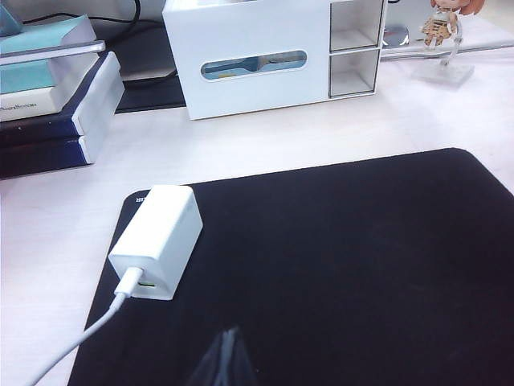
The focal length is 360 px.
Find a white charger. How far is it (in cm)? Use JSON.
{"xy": [157, 242], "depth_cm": 22.8}
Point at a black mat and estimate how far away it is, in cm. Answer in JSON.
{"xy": [361, 266], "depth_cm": 24.6}
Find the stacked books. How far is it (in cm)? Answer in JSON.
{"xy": [48, 105], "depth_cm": 37.5}
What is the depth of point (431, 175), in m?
0.315
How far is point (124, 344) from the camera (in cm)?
21.8
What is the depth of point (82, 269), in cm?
27.3
